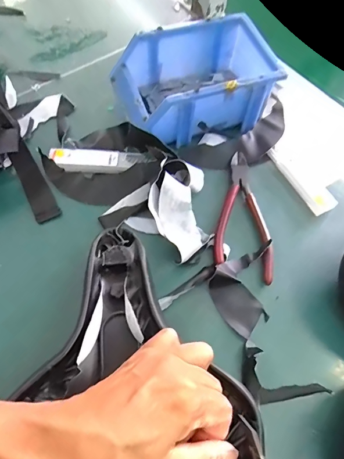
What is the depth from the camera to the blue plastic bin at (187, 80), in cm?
41.0
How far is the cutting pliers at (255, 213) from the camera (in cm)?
37.0
